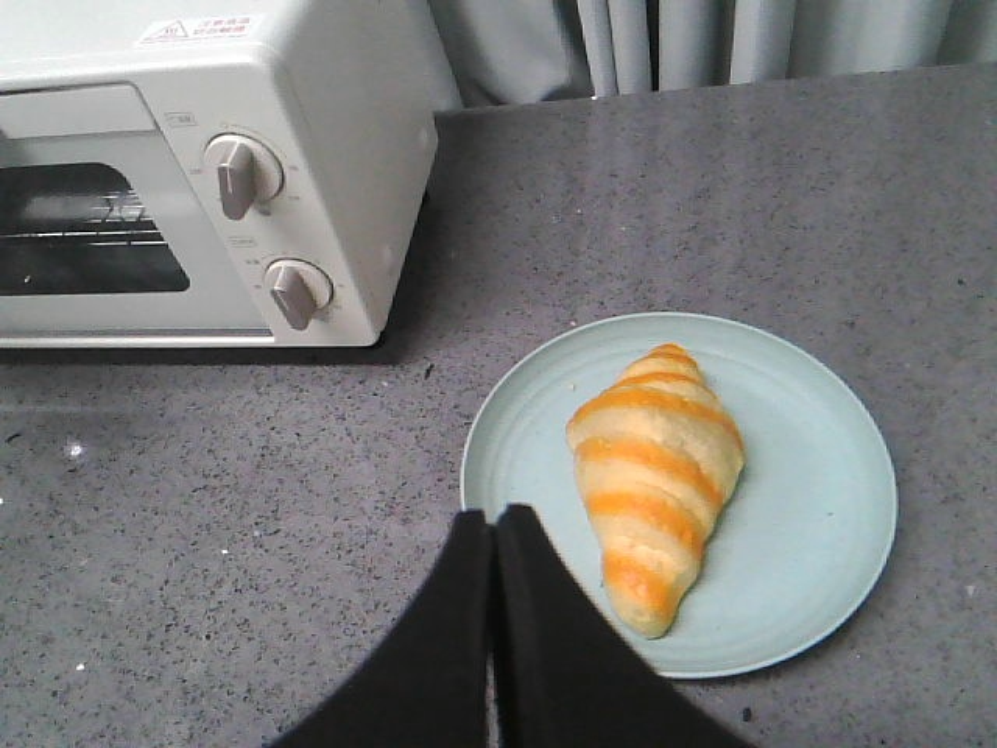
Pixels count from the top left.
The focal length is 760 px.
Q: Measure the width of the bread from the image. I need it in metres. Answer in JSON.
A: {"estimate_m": 0.075}
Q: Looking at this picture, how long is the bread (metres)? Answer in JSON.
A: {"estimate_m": 0.113}
